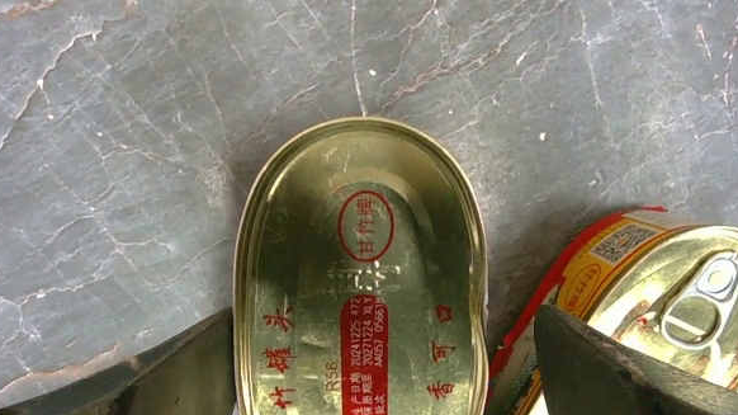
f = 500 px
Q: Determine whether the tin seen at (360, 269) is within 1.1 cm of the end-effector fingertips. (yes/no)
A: No.
